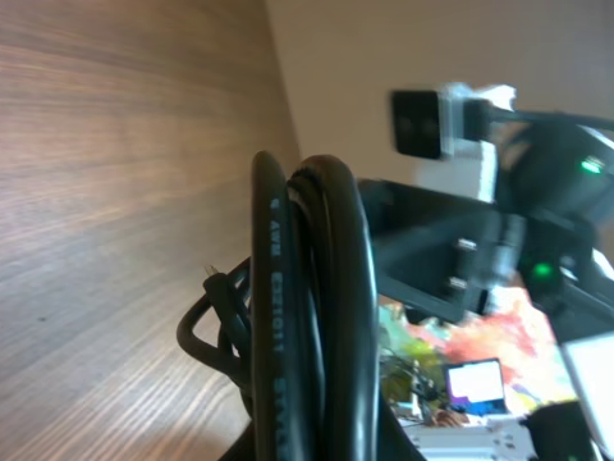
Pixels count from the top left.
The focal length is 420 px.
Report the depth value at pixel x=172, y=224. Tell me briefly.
Close to 48.8 cm.
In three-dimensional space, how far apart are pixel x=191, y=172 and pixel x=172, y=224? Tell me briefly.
Best guess: 8.6 cm.
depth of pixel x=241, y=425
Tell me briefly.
Maybe 56.1 cm.
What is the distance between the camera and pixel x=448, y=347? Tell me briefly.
I'd estimate 251.7 cm.
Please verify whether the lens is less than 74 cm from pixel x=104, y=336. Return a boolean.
True
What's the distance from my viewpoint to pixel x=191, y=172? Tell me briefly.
Approximately 54.0 cm.
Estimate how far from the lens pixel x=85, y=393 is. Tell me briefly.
Pixel x=85, y=393 sits about 34.8 cm away.
